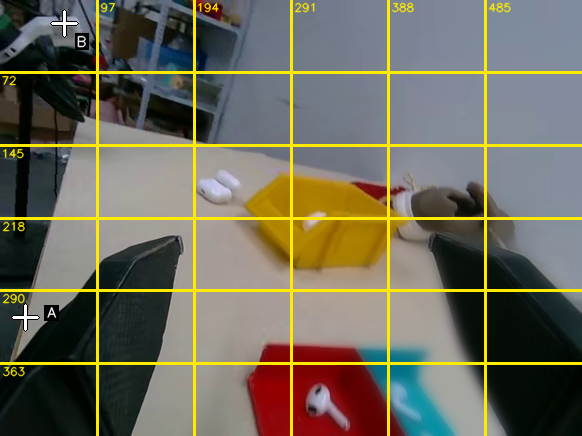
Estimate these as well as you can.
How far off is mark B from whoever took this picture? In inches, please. 17.9
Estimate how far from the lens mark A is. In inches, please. 9.7
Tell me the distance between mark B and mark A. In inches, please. 15.7
